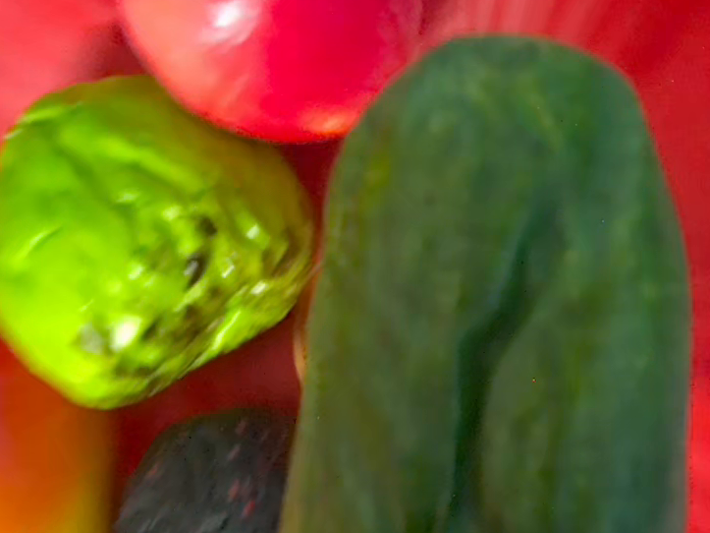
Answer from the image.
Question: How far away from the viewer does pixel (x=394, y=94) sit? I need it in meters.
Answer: 0.073 m

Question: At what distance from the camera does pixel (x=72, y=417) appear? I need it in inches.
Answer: 6.5 in

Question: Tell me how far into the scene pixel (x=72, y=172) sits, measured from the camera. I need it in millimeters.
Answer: 146 mm

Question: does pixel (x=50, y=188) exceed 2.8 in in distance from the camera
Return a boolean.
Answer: true

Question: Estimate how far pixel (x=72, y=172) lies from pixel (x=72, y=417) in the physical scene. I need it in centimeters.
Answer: 5.5 cm

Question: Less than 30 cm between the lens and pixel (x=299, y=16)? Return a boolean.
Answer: true

